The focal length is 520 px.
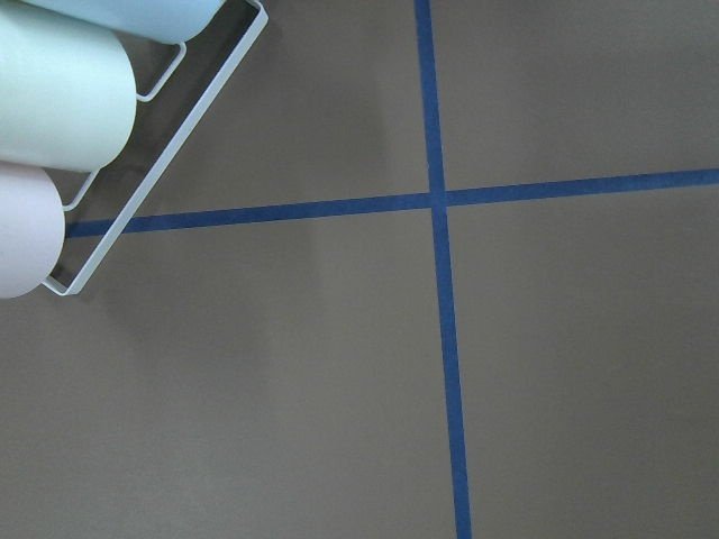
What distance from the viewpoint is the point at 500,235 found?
334 millimetres

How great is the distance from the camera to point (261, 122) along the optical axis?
1.109 ft

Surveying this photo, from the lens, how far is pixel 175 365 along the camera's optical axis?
34.8 centimetres

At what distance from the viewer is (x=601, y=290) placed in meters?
0.332

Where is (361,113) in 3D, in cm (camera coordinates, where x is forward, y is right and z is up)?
(33.5, 0.1, 10.2)

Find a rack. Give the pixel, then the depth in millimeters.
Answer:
(169, 154), 336 millimeters

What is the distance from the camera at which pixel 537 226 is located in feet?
1.091

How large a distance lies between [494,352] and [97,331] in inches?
10.36

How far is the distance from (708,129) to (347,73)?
22.9 centimetres

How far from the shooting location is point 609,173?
1.080ft

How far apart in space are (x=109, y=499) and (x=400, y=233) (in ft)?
0.874

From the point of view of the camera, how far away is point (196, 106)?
330 mm

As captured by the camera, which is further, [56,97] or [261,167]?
[261,167]

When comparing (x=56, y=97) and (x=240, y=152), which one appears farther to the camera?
(x=240, y=152)

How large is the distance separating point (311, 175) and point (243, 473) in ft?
0.664

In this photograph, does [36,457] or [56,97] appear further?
[36,457]

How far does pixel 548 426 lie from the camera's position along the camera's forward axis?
0.337 m

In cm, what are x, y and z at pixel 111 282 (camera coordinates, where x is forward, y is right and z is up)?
(34.7, -16.5, -0.7)
